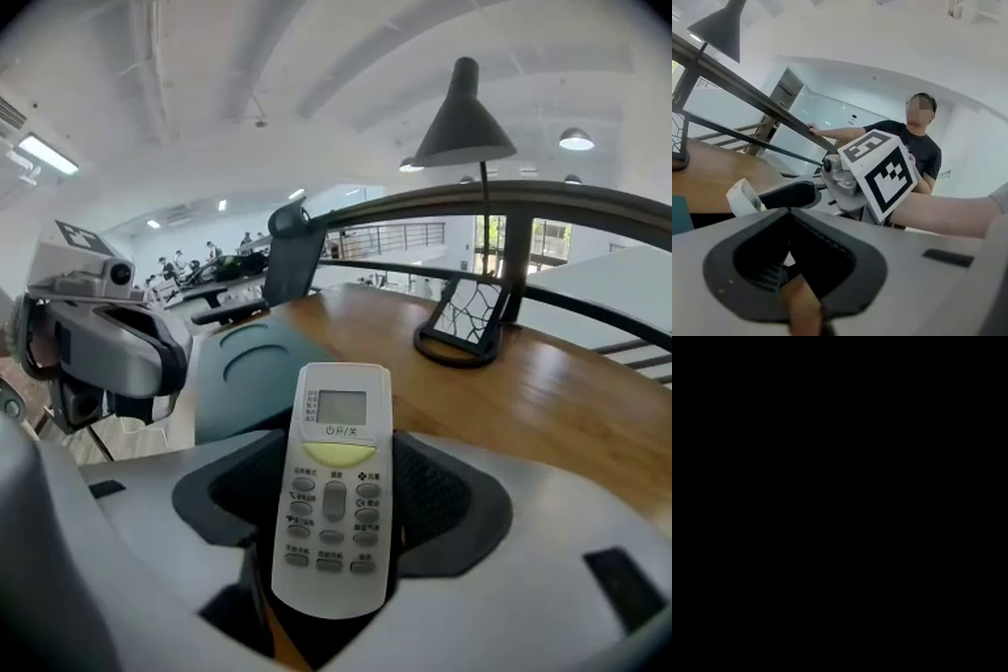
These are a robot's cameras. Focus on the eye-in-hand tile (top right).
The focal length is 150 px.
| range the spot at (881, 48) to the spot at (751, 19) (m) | 3.94 |
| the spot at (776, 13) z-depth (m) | 2.34 |
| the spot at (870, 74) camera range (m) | 1.86 |
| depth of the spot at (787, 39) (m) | 2.19 |
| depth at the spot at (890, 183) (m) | 0.16 |
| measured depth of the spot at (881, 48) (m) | 1.66 |
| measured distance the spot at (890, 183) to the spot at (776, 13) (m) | 4.65 |
